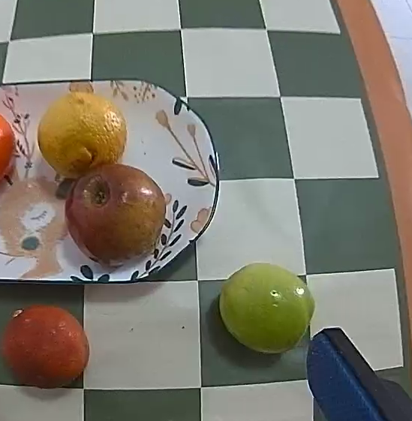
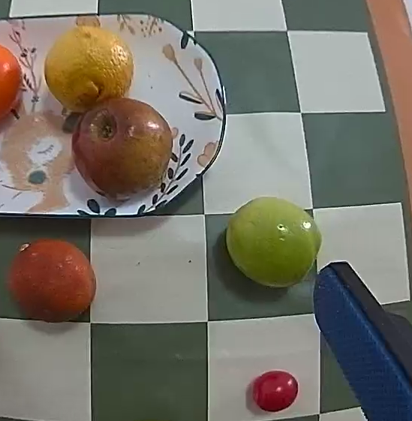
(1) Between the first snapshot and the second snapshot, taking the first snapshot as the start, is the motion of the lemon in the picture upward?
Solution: yes
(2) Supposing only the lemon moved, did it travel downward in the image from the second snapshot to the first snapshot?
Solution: yes
